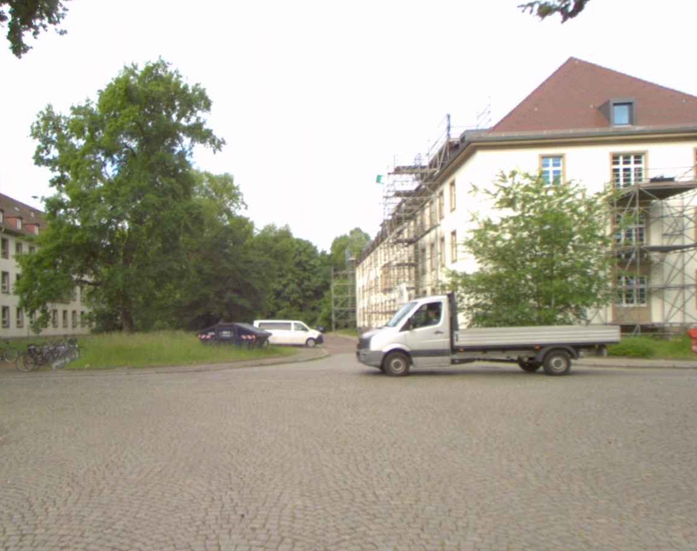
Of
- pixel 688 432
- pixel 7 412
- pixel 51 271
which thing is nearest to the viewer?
pixel 688 432

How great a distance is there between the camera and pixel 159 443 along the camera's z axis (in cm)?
751

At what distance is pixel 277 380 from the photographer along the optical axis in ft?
52.2

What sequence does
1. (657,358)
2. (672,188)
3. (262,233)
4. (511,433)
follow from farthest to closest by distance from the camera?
(262,233) > (672,188) > (657,358) > (511,433)

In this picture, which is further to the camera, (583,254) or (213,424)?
(583,254)

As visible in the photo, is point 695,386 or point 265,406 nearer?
point 265,406

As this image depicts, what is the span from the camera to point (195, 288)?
2143 inches

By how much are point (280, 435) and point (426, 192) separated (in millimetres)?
39953

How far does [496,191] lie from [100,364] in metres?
24.7

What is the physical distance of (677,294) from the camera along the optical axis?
35.7 metres

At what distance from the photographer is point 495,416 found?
10355 millimetres

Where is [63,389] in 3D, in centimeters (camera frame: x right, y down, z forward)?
(-795, 311, 1402)

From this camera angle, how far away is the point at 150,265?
4473 cm

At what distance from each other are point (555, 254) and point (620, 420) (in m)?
20.3

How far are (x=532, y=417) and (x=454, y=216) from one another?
31.1 m

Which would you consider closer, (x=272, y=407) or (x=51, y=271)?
(x=272, y=407)

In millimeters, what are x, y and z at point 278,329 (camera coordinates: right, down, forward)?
(-5443, 3942, 39757)

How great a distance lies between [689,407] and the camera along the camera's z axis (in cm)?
1188

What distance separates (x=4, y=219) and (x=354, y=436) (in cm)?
5781

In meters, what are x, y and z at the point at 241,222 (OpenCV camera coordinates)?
(-13.31, -6.18, 65.12)

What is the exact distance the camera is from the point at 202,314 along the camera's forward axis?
5913 cm

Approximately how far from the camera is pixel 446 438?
8.31 metres

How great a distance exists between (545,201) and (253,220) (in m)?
42.6
